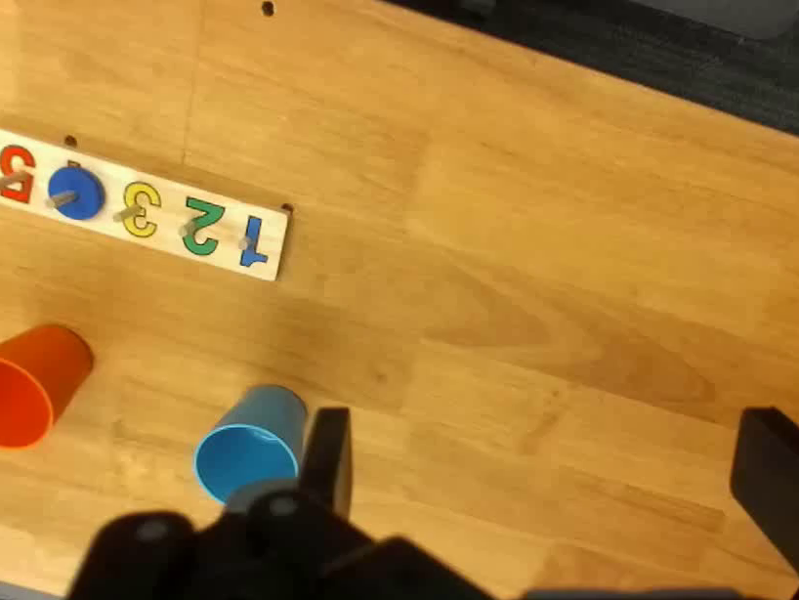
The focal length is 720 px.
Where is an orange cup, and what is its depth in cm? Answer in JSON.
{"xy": [3, 407], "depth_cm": 54.7}
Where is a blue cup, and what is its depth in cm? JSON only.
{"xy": [246, 452], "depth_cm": 58.9}
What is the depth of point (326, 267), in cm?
54.1
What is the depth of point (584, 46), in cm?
113.7
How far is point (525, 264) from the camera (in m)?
0.527
